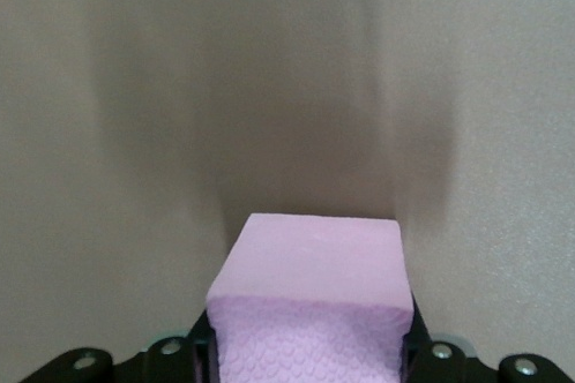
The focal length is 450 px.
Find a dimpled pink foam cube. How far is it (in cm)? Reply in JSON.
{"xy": [311, 300], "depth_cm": 12.8}
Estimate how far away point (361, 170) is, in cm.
17.9
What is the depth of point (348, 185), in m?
0.18
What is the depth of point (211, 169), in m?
0.19
